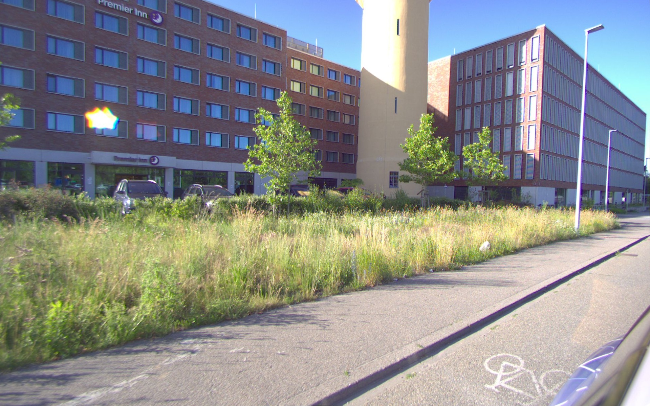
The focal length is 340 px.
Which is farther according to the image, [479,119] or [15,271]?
[479,119]

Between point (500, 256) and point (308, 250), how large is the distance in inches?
205

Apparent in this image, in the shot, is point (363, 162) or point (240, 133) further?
point (363, 162)

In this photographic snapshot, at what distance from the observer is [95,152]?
90.1 ft

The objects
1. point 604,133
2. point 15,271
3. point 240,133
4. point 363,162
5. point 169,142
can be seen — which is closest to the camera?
point 15,271

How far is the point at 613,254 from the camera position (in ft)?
32.5

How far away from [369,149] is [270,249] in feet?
117

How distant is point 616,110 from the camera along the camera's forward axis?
194 feet

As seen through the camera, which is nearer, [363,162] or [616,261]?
[616,261]

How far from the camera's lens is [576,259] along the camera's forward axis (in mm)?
8489

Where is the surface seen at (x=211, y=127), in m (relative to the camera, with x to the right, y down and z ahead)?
(-11.60, -7.40, 35.80)

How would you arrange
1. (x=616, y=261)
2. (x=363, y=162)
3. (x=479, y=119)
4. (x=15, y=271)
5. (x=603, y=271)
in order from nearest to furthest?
1. (x=15, y=271)
2. (x=603, y=271)
3. (x=616, y=261)
4. (x=363, y=162)
5. (x=479, y=119)

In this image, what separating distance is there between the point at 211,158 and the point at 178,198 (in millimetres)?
23645

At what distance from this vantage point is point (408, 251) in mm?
7184

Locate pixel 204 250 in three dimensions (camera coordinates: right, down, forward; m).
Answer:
(-2.28, 0.98, 6.63)

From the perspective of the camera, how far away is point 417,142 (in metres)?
20.8

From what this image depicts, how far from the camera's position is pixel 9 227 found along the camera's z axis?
24.7 ft

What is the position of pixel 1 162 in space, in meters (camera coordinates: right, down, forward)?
(-29.65, -3.30, 31.26)

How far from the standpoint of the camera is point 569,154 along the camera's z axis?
45.3m

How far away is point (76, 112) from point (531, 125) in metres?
47.9

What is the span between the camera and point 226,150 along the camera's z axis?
36912 millimetres

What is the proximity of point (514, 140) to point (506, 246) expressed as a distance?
3889cm

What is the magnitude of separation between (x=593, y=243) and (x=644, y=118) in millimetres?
90040
